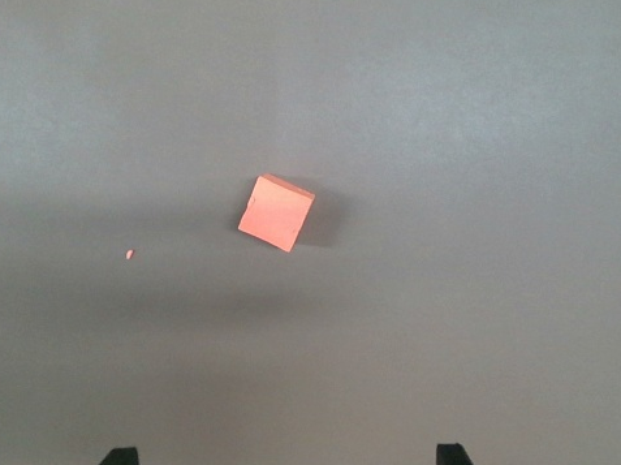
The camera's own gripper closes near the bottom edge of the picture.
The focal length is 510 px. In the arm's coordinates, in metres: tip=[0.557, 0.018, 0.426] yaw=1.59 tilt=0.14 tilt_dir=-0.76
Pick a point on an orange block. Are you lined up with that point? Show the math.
Orange block: at (276, 212)
Where the gripper would land: (345, 241)
Error right in the image ≈ -0.067 m
Error up in the image ≈ 0.040 m
Image right, in the arm's axes = (cos(yaw), sin(yaw)) = (cos(1.59), sin(1.59)) = (-0.019, 1.000)
Image up, in the arm's axes = (-sin(yaw), cos(yaw)) = (-1.000, -0.019)
Move = error right * image right + error up * image up = -0.067 * (-0.019, 1.000) + 0.040 * (-1.000, -0.019) = (-0.039, -0.068) m
Target = tip + move = (0.557, 0.018) + (-0.039, -0.068) = (0.518, -0.050) m
Distance to move = sqrt((-0.039)^2 + (-0.068)^2) = 0.078 m
Lined up (within 0.02 m)? 0.078 >= 0.02, so no
